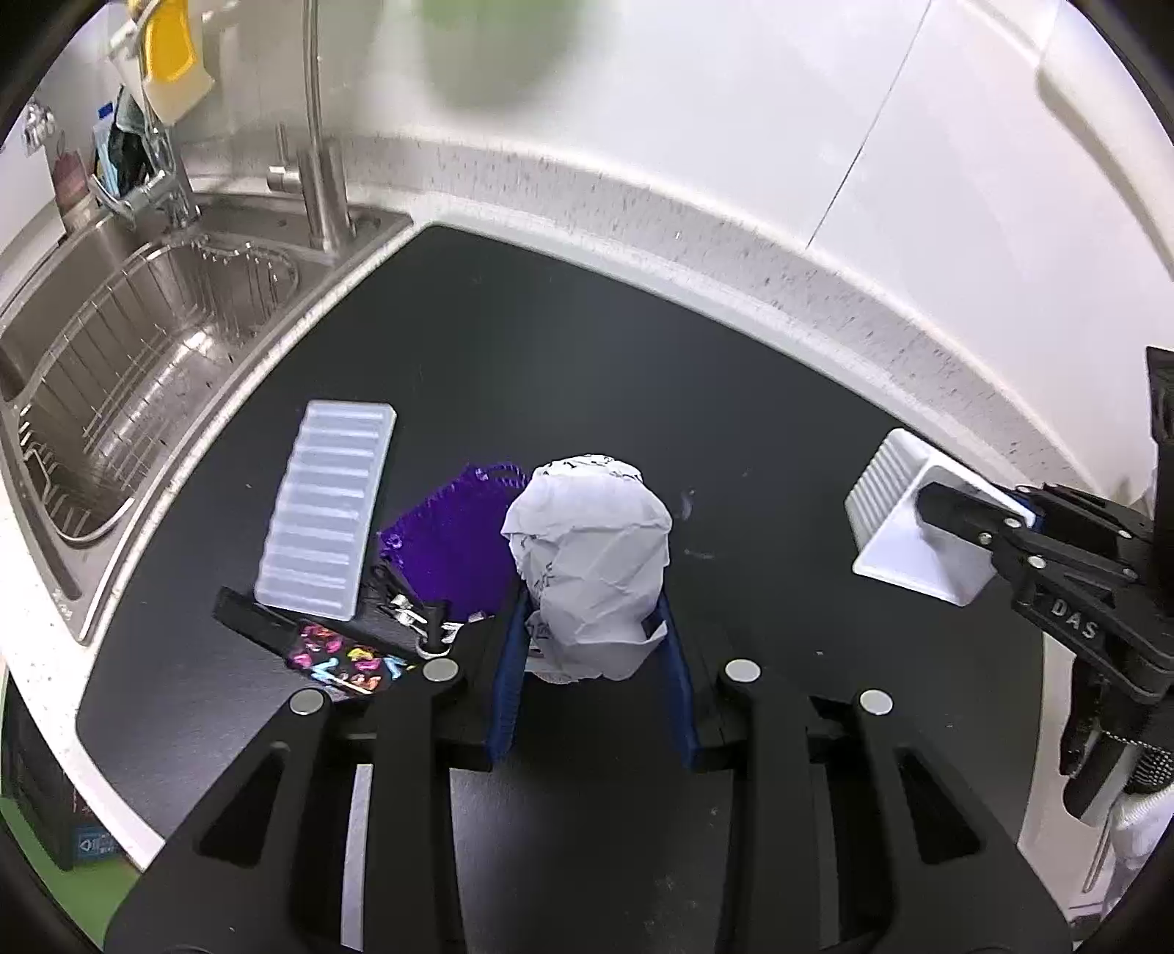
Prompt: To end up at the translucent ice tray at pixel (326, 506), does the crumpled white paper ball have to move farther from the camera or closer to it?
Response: Farther.

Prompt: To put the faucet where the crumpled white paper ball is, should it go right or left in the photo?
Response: Right.

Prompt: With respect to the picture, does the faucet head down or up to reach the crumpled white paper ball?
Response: Down.

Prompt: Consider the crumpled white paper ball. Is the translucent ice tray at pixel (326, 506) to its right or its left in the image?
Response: Left.

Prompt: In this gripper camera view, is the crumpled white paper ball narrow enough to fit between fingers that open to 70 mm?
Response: Yes.

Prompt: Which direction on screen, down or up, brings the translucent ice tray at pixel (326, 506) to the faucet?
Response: Up.

